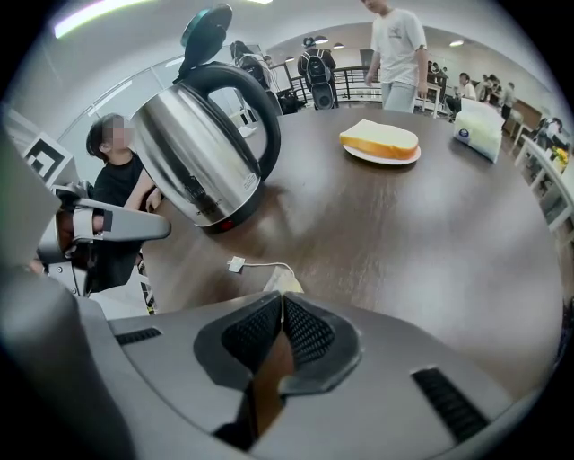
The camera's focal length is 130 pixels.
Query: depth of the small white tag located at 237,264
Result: ~18.8 centimeters
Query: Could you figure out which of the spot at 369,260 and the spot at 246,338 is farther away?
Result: the spot at 369,260
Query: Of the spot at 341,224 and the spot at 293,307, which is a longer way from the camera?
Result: the spot at 341,224
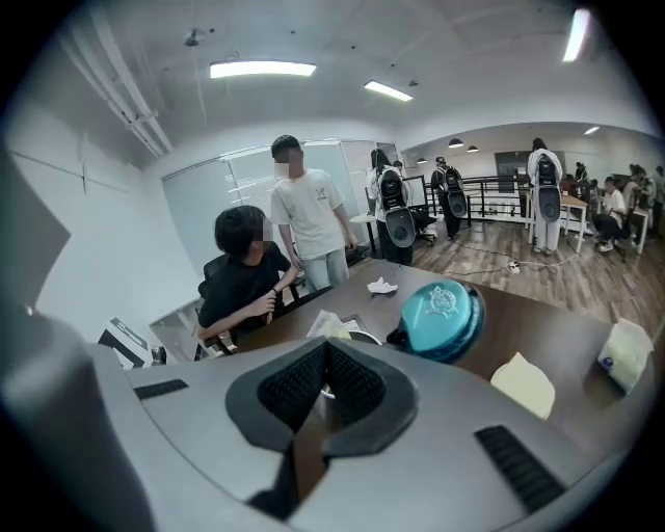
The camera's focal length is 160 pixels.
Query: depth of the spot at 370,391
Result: ~6.4 centimeters
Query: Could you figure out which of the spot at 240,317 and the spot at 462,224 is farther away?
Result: the spot at 462,224
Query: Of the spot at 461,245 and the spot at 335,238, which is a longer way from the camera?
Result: the spot at 461,245
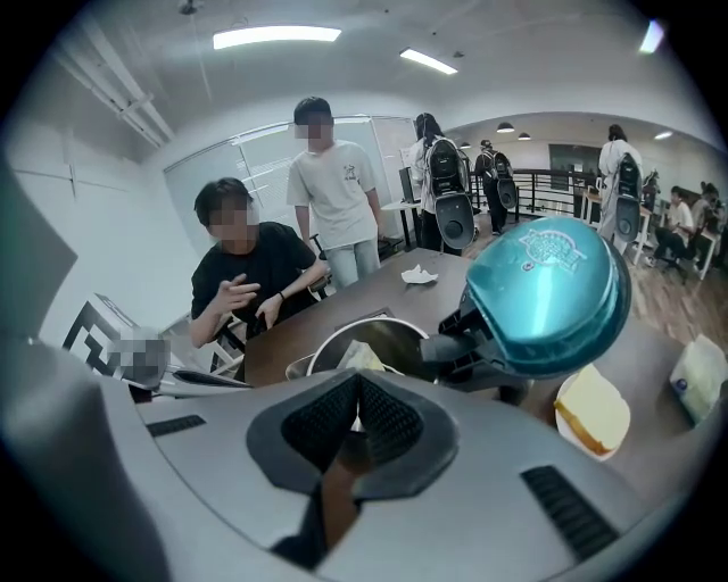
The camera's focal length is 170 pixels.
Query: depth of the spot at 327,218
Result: ~90.9 centimeters
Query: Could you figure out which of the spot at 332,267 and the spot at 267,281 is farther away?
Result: the spot at 332,267
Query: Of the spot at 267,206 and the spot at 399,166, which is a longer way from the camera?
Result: the spot at 399,166
